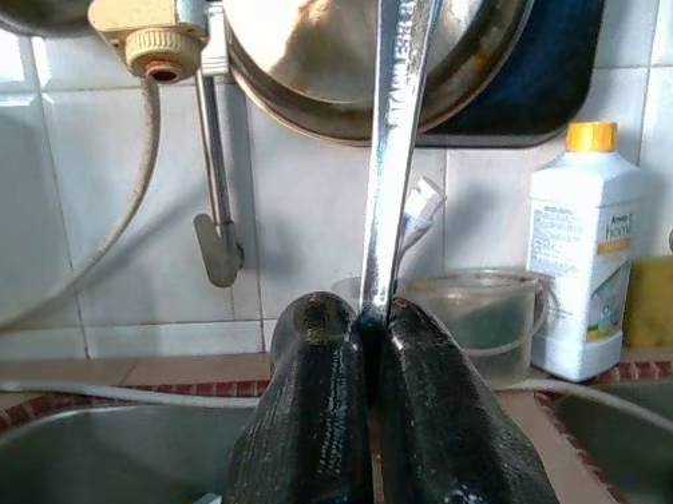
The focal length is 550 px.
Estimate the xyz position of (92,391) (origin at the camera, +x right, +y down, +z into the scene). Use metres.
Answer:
(-0.222, 0.127, 0.481)

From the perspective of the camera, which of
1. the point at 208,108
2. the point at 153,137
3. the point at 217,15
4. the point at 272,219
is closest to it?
the point at 217,15

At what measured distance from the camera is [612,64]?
0.512 meters

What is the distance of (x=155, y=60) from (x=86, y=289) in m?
0.311

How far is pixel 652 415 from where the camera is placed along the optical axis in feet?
1.585

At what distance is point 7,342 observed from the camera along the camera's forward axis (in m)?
0.542

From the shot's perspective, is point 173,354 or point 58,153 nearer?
point 58,153

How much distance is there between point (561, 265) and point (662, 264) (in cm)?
13.9

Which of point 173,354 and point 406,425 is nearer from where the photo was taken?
point 406,425

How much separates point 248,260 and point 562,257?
0.954 ft

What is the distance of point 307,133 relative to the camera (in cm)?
48.6

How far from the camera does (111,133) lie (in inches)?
19.66

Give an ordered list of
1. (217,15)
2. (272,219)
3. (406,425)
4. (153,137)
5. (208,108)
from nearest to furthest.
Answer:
(406,425)
(217,15)
(153,137)
(208,108)
(272,219)

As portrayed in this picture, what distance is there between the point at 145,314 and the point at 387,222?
0.506 meters

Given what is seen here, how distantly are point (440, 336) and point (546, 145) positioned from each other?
489 millimetres

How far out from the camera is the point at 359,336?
0.086m

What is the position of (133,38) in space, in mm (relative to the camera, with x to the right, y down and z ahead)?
(-111, -117, 298)

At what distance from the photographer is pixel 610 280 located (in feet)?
1.522

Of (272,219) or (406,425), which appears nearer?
(406,425)

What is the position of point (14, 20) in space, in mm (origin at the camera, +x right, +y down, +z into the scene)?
(-233, -167, 391)

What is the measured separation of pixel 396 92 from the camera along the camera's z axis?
0.085 meters

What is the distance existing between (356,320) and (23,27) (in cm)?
42.2

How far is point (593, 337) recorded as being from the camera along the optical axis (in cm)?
47.1
